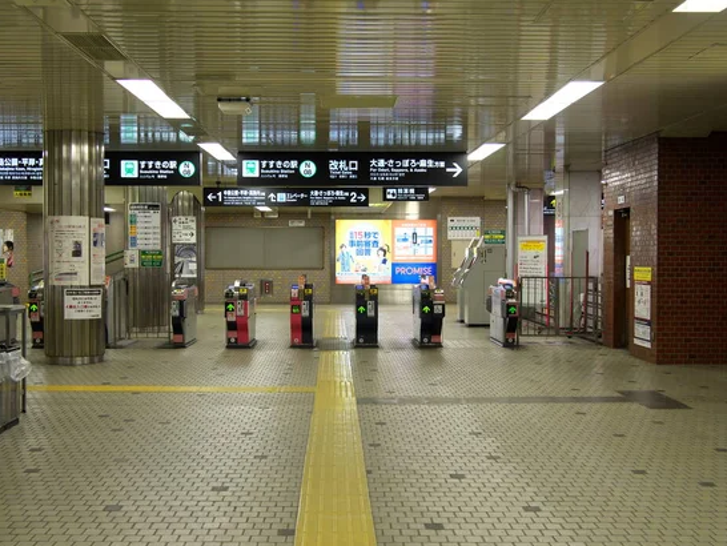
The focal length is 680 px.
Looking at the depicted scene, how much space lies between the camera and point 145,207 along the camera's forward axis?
1325 centimetres

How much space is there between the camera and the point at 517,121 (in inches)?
366

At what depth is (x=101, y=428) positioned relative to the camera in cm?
644

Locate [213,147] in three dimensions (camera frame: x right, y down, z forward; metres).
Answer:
(-2.47, -2.08, 11.24)

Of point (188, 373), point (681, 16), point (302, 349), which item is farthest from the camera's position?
point (302, 349)

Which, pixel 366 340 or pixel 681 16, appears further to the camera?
pixel 366 340

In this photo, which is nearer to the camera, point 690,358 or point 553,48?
point 553,48

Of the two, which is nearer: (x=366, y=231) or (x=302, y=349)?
(x=302, y=349)

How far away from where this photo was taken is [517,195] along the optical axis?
58.5 ft

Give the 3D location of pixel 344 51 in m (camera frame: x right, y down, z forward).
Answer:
(-0.18, -2.00, 6.18)

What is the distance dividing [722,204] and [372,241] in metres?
14.4

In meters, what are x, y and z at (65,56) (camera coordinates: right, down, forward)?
(-2.83, -2.06, 6.46)

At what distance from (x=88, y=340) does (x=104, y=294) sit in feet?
3.27

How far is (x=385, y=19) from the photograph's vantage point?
17.6 feet

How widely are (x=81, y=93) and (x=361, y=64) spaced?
3515mm

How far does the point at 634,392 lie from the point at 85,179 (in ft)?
26.8

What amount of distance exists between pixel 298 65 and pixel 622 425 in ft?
15.3

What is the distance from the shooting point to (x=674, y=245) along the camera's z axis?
10.2 meters

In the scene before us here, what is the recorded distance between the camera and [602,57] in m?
6.36

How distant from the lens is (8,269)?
74.7 feet

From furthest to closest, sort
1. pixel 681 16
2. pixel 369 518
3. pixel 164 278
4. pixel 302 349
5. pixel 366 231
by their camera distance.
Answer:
1. pixel 366 231
2. pixel 164 278
3. pixel 302 349
4. pixel 681 16
5. pixel 369 518

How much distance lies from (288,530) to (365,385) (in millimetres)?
4609

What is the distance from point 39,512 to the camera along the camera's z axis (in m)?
4.31
